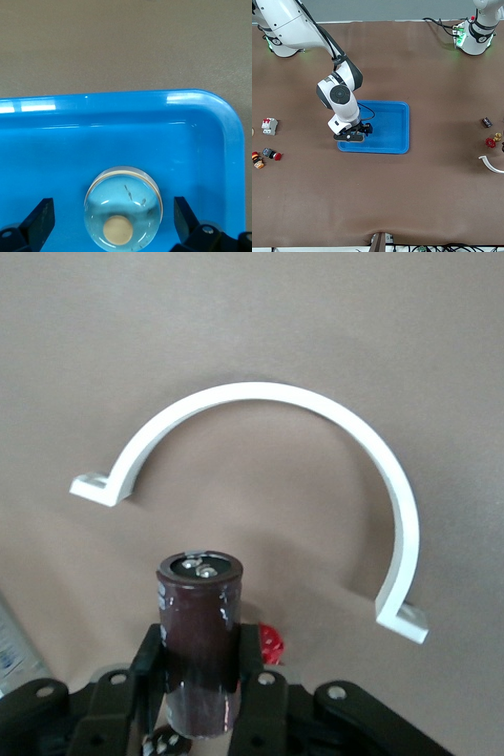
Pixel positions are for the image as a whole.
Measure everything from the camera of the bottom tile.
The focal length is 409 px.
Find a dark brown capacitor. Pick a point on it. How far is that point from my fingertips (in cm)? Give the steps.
Where the fingertips would meet: at (202, 662), depth ≈ 16.4 cm
Dark brown capacitor: at (201, 646), depth ≈ 13.8 cm
Ahead = object depth - fingertip depth = 13.8 - 16.4 = -2.6 cm
Right of the fingertips ≈ 0.1 cm
Down from the fingertips ≈ -1.6 cm
Total distance = sqrt(ahead^2 + right^2 + down^2) = sqrt((-2.6)^2 + 0.1^2 + (-1.6)^2) = 3.1 cm
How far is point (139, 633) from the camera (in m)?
0.260
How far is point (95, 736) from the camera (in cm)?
8.7
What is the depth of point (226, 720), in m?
0.147
